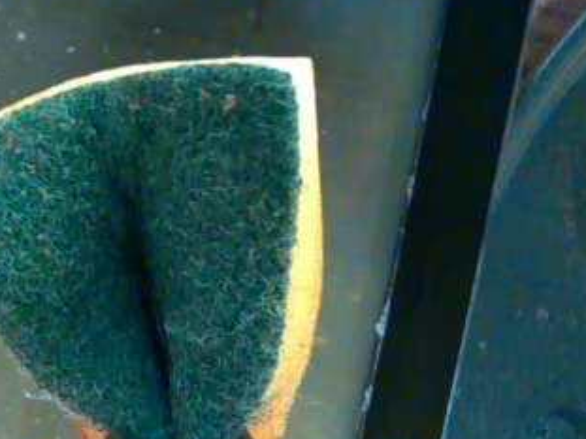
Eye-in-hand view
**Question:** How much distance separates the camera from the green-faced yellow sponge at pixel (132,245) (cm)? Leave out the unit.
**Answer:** 8

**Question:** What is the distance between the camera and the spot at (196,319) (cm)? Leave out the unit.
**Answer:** 8

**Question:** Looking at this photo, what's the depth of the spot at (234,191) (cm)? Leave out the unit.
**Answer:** 7

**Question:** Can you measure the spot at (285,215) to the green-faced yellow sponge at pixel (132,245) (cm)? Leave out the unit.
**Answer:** 2

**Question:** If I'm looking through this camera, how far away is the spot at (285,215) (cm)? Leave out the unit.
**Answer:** 7

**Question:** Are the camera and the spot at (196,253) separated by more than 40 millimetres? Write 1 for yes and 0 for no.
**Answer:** 1

